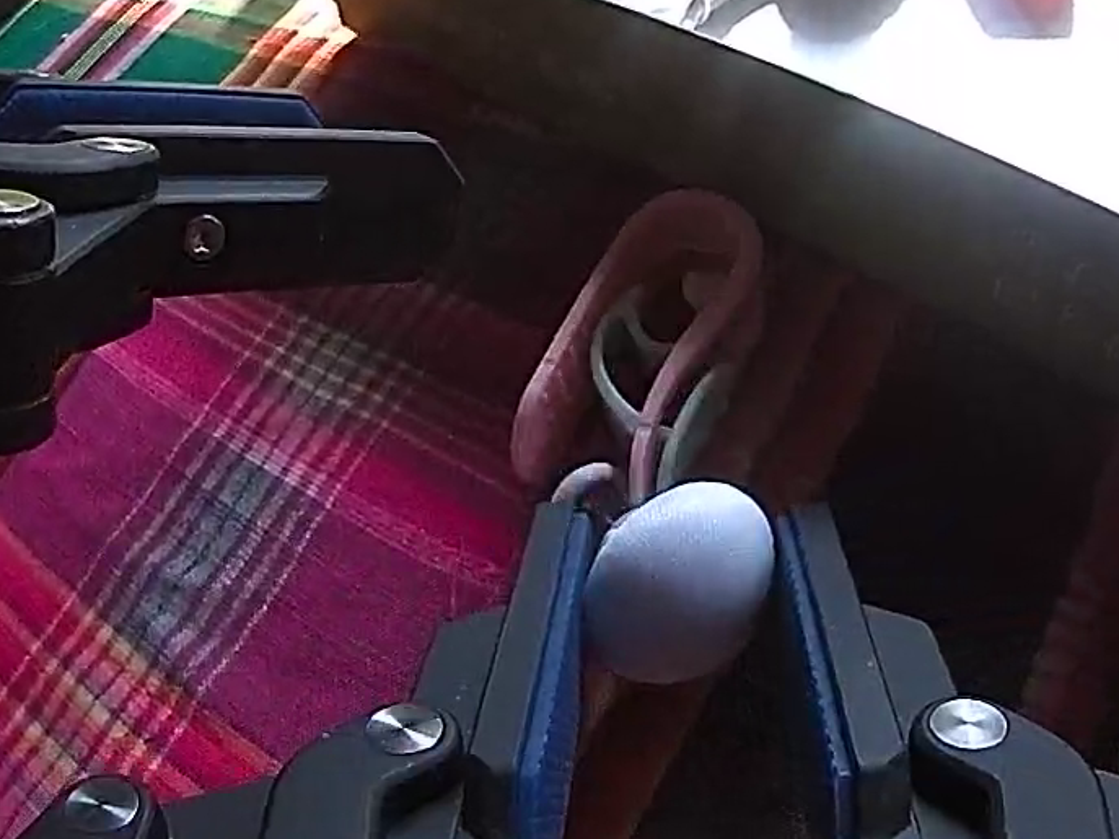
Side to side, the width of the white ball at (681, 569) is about 1.9 centimeters.
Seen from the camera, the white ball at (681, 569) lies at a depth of 10.7 centimeters.
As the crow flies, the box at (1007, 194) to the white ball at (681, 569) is 6.1 centimeters.
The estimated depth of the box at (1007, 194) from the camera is 12.1 centimeters.
